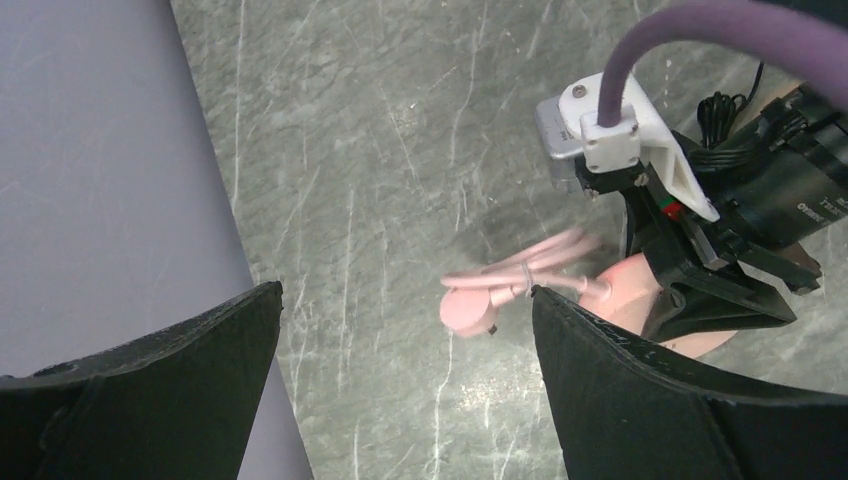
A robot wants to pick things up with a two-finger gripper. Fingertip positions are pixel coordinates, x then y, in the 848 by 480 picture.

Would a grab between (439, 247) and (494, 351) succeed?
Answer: Yes

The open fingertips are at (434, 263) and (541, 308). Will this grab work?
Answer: Yes

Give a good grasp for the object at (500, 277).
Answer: [[511, 236], [536, 302]]

